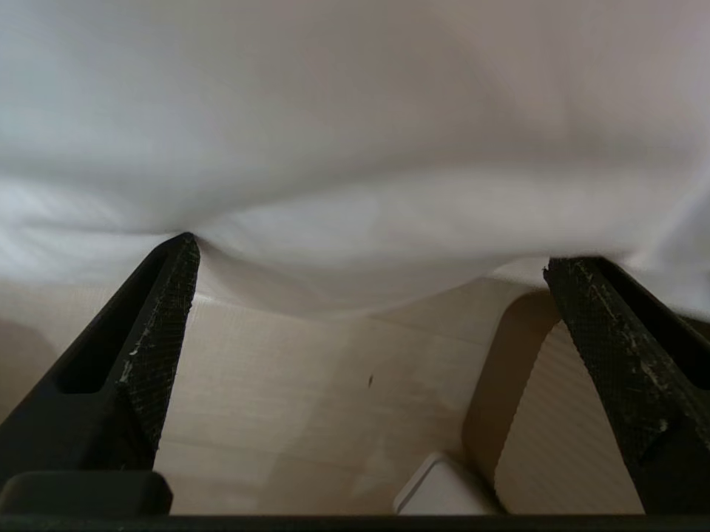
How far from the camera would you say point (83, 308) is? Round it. 51 centimeters
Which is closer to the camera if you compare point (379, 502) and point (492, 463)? Point (492, 463)
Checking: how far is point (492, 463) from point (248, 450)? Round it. 31 centimeters
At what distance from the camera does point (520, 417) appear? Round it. 55 centimeters
